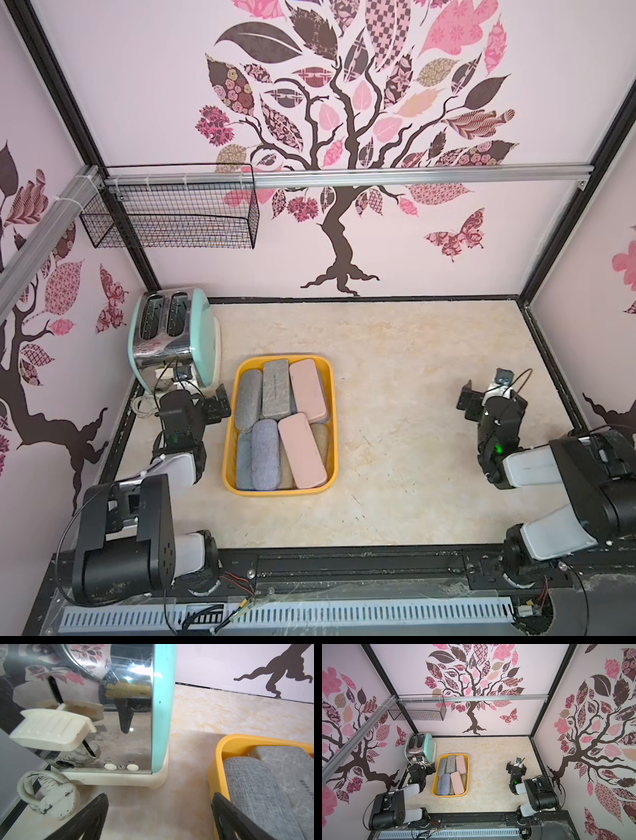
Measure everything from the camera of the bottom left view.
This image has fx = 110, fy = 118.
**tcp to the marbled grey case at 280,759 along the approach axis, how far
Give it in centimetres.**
I'd say 5.7 centimetres.

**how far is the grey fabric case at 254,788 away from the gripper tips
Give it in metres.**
About 0.107 metres.

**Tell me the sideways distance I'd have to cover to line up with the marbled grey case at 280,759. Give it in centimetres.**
Roughly 16.5 centimetres to the right.

